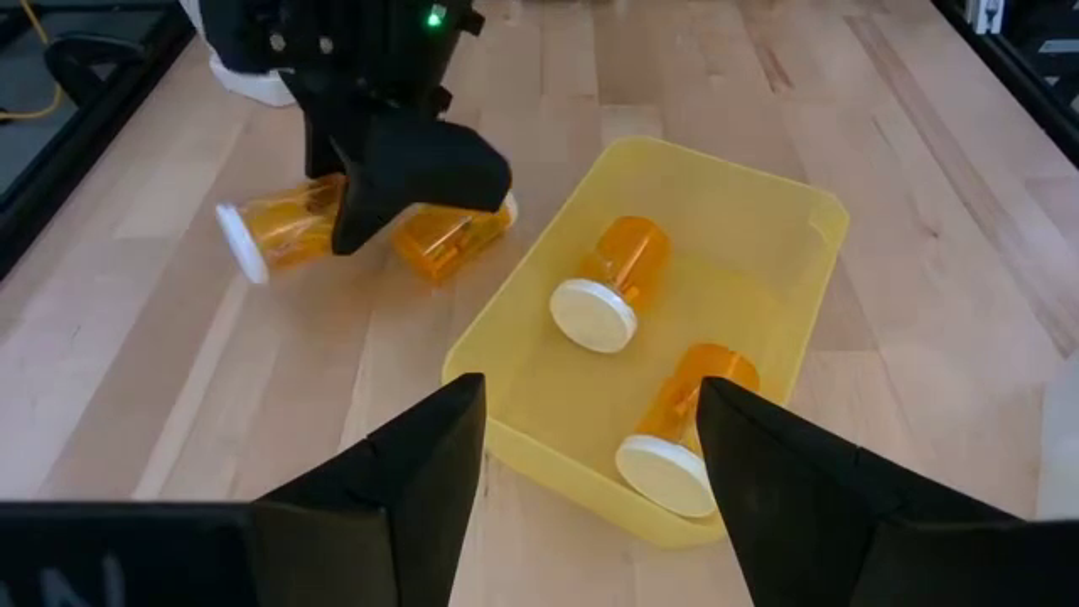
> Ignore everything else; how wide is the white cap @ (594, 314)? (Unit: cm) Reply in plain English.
roughly 4.5 cm
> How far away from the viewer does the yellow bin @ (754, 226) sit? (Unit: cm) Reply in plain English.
Maybe 30.3 cm.
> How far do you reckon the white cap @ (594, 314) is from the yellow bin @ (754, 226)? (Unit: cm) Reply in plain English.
10.7 cm or so.
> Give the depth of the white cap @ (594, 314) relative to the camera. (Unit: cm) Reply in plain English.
The white cap @ (594, 314) sits about 27.6 cm away.
